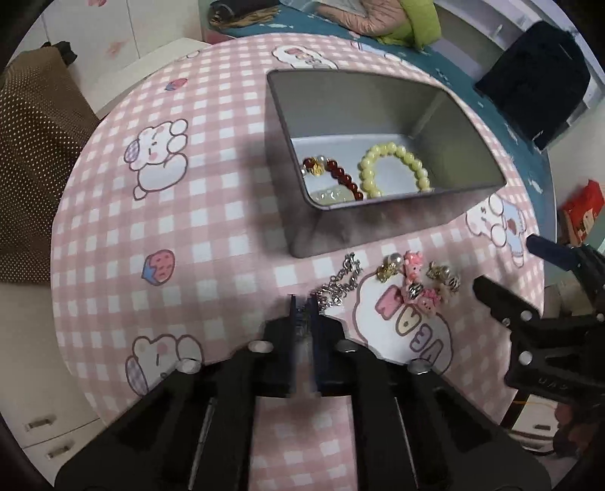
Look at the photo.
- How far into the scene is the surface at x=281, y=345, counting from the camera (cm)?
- 8.4cm
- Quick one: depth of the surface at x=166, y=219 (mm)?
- 137mm
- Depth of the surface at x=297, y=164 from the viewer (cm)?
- 8.4cm
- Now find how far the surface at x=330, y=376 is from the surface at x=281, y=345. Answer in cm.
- 2.3cm
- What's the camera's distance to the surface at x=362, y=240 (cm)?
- 13.9cm
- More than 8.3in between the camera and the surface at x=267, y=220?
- no
